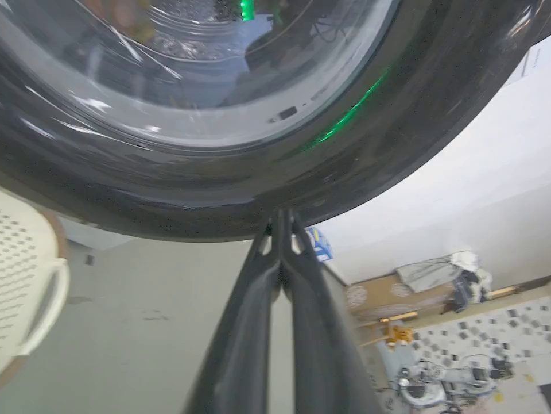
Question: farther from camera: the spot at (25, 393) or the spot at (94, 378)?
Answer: spot at (94, 378)

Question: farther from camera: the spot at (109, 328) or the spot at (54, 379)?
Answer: spot at (109, 328)

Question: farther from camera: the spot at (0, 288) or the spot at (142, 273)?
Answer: spot at (142, 273)

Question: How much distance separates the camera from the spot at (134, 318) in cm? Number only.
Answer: 60.6

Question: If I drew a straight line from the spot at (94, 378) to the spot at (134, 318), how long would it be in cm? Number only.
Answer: 12.9

